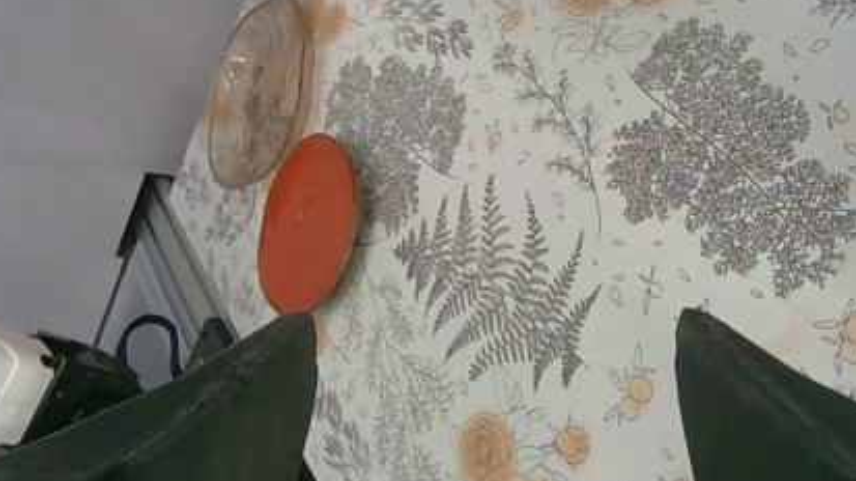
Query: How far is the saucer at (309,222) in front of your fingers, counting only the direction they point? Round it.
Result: roughly 26 cm
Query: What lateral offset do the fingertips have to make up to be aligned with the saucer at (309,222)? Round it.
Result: 12 cm to the left
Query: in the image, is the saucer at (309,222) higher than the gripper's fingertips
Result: yes
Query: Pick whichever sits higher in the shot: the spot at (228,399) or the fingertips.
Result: the fingertips
